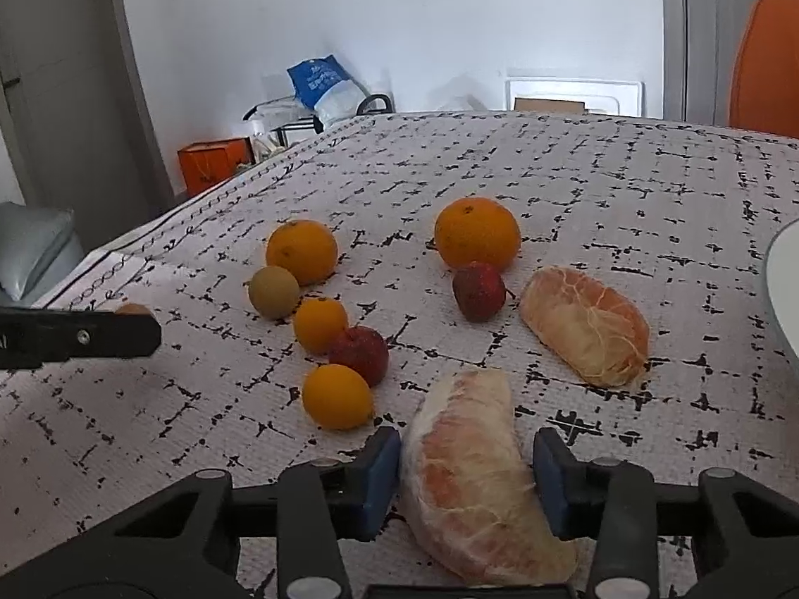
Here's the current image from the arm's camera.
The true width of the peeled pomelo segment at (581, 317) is 35 millimeters.
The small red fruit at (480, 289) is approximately 22 millimeters in width.
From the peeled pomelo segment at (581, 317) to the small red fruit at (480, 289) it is 46 millimeters.
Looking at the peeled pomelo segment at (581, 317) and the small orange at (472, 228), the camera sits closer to the peeled pomelo segment.
